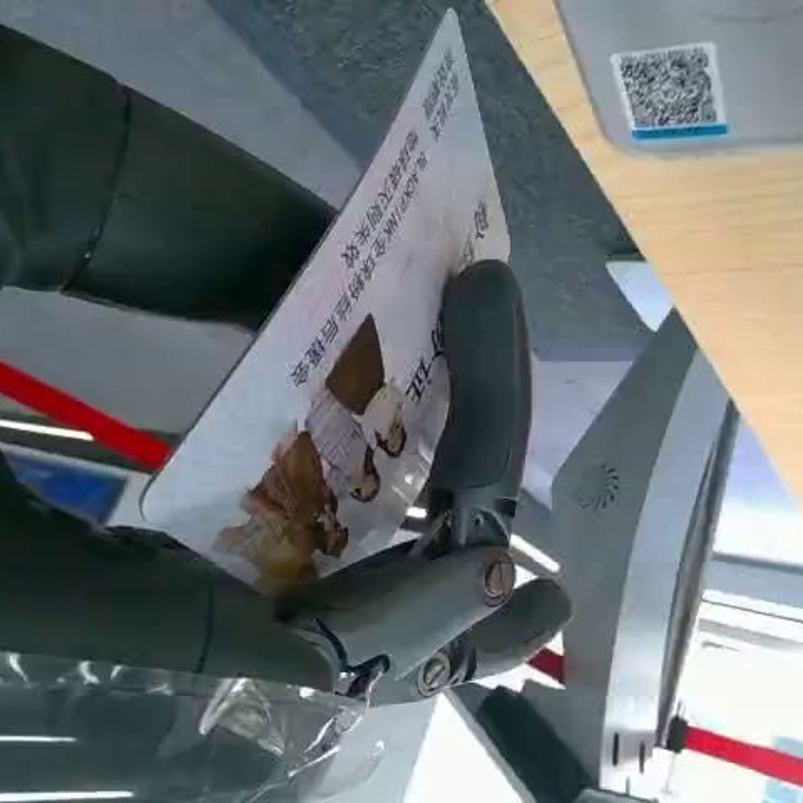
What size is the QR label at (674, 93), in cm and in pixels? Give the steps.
True size ≈ 2.1 cm
Edge pixels: (624, 100), (720, 87)
Size in pixels = sqrt((720 - 624)^2 + (100 - 87)^2) = 97 px
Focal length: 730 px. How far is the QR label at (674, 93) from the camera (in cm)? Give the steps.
Distance = focal length * true size / size in pixels = 730 * 2.1 / 97 = 15.8 cm
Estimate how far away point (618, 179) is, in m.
0.234
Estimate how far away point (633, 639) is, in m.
1.216
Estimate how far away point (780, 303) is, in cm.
26.4
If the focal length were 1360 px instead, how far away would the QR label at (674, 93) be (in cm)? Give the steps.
Distance = focal length * true size / size in pixels = 1360 * 2.1 / 97 = 29.4 cm
